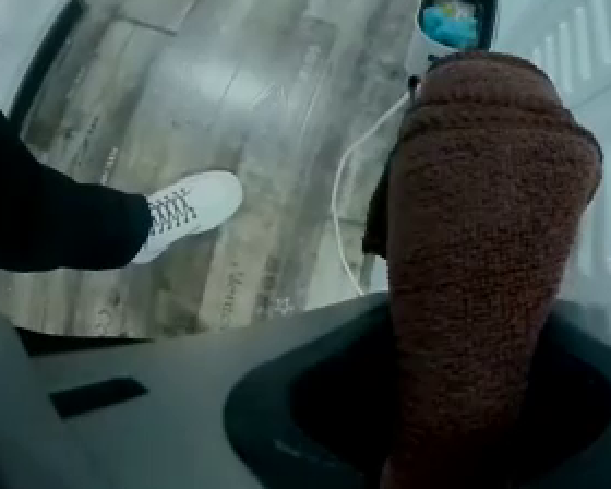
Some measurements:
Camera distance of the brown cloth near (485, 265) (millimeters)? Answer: 69 mm
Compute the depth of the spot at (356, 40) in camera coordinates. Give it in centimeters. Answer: 72.0 cm
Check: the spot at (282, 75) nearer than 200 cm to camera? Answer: yes
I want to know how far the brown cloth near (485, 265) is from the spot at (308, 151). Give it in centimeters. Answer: 69.6 cm
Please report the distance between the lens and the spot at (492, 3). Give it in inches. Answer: 20.3 in
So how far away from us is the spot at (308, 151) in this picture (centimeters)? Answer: 73.3 cm
